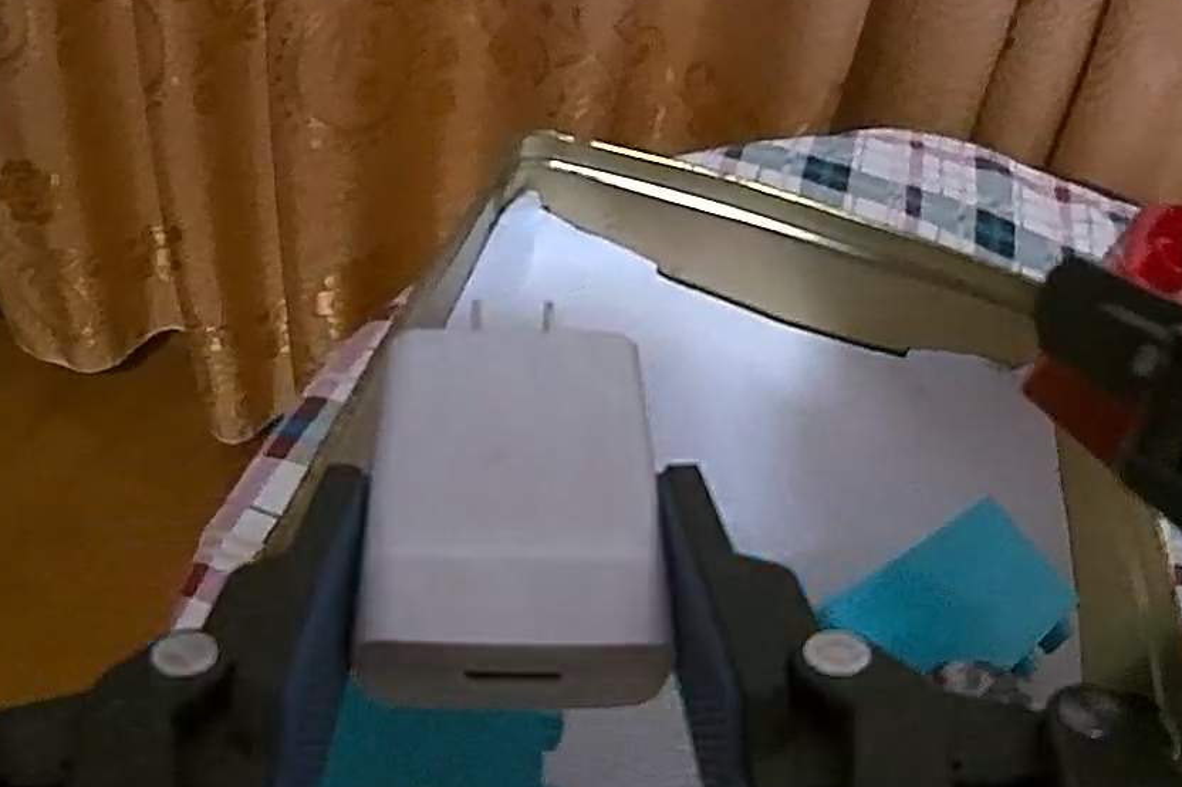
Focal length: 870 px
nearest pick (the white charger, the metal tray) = white charger
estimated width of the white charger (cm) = 3.7
